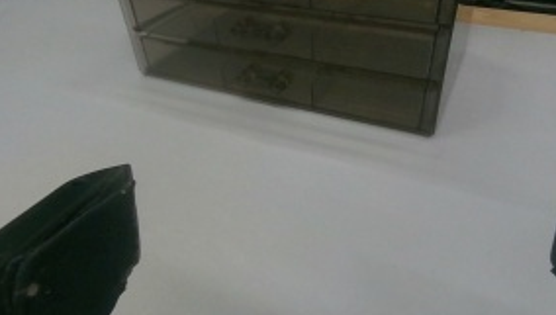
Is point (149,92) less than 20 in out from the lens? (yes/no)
Yes
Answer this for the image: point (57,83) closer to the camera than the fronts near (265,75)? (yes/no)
No
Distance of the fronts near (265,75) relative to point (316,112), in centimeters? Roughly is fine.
4
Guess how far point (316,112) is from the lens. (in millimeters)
289
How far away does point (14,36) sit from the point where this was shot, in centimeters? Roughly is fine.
44
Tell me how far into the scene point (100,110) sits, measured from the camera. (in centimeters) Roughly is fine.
31
